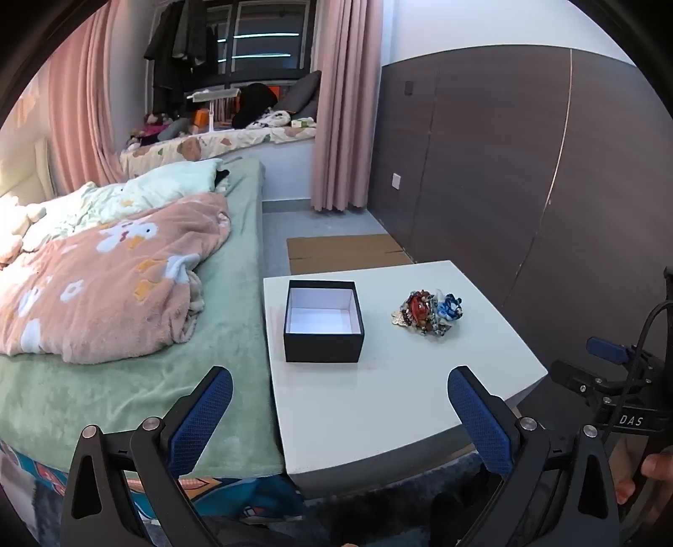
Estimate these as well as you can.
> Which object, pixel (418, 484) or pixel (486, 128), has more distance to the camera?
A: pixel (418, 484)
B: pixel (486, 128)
B
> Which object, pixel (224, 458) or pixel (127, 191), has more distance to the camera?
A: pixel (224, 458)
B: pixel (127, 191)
B
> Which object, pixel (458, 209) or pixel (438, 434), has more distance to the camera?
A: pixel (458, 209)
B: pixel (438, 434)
A
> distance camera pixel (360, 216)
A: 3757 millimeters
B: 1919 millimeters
B
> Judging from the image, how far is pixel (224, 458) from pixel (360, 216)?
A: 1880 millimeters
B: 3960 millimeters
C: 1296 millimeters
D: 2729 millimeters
A
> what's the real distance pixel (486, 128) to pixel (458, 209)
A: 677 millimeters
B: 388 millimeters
B
